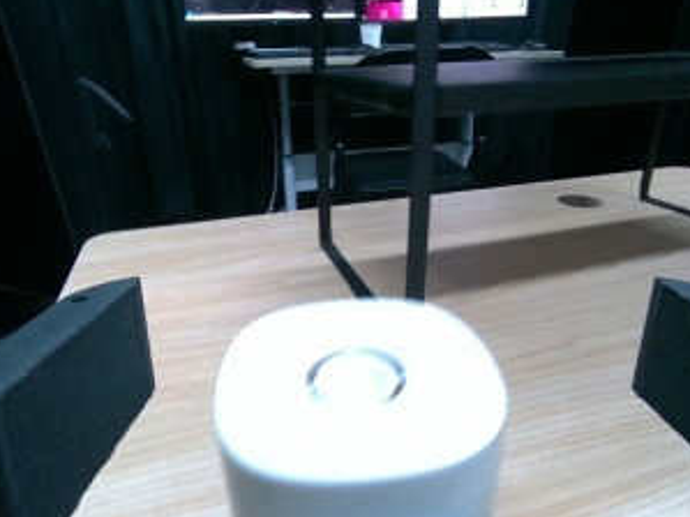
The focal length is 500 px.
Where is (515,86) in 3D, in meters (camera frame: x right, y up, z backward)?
(0.092, 0.092, -0.270)

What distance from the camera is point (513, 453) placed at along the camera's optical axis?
0.818 feet

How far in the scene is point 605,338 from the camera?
1.120 ft

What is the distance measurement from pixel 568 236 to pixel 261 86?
178.0 centimetres

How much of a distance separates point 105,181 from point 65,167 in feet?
0.735

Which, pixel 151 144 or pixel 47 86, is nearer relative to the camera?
pixel 47 86

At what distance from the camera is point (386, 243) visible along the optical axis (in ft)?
1.635

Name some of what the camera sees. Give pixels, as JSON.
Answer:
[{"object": "container", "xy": [361, 416]}]

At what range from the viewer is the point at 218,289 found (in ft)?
1.355

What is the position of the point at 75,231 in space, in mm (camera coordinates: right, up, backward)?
(-740, 72, -1362)

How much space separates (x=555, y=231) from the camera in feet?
1.707

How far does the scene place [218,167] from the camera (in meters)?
2.121

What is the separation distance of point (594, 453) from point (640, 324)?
0.147 meters

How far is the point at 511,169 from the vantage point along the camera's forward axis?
2354 mm

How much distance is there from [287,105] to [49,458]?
6.152 feet

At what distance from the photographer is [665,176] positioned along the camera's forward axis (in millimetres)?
703

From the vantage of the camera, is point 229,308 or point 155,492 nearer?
point 155,492

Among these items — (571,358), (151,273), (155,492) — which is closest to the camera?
(155,492)
